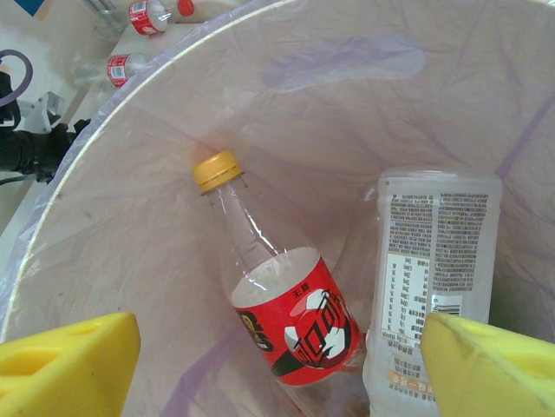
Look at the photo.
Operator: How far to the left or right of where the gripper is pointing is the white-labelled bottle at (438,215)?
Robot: Probably 8.5cm to the right.
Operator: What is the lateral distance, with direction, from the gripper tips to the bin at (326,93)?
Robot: 2.9cm to the right, roughly.
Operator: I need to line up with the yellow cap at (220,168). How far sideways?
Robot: My estimate is 3.7cm to the left.
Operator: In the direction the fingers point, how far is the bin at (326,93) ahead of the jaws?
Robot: Looks like 15.7cm.
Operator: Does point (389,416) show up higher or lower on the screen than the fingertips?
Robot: Point (389,416) is lower in the camera image.
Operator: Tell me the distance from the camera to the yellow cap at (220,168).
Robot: It's 21.5cm away.
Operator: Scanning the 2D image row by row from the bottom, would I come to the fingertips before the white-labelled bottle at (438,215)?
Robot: Yes.
